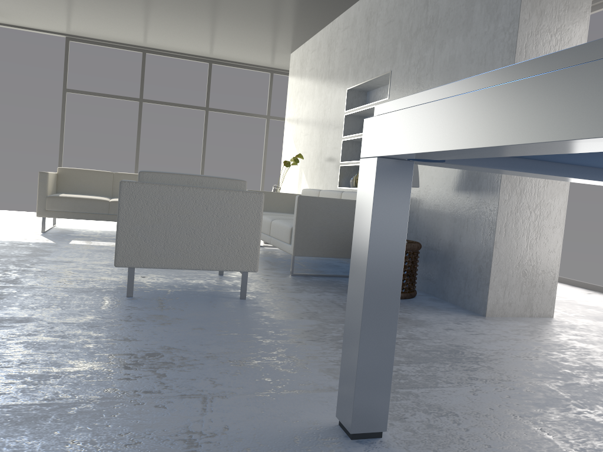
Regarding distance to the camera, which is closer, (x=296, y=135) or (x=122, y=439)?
(x=122, y=439)

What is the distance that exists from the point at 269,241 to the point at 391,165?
3178 millimetres

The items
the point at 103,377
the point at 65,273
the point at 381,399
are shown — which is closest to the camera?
the point at 381,399

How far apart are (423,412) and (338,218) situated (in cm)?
238

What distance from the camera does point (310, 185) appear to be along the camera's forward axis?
19.8ft

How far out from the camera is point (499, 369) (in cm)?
201

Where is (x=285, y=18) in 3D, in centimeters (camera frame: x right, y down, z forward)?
(-18, -228, 575)

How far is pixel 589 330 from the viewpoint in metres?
2.86

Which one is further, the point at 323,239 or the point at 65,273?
the point at 323,239

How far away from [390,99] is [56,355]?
331 cm

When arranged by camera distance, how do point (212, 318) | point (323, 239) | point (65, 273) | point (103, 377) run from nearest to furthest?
point (103, 377) < point (212, 318) < point (65, 273) < point (323, 239)

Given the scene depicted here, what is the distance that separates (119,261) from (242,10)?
12.8 ft

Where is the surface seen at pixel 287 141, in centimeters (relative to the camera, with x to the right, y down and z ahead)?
(-19, -115, 708)

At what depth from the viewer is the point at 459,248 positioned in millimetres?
3249

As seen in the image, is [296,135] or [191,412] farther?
[296,135]

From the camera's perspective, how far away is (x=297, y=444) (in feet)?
4.19

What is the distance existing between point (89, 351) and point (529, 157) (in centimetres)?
153

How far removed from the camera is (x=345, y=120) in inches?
204

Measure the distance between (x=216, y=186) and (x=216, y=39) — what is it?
463 cm

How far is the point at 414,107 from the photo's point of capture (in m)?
1.11

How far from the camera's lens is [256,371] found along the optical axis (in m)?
1.76

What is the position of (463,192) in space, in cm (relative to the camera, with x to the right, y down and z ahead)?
(101, -21, 325)

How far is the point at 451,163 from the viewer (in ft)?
4.26
